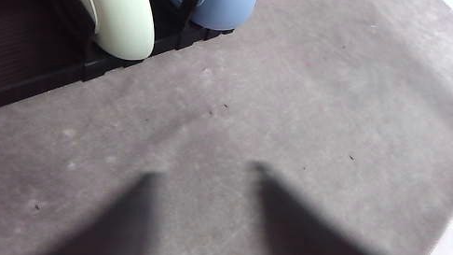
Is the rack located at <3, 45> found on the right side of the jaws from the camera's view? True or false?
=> False
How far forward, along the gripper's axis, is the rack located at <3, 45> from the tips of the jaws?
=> 271 mm
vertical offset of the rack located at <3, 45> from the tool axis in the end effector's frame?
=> Down 41 mm
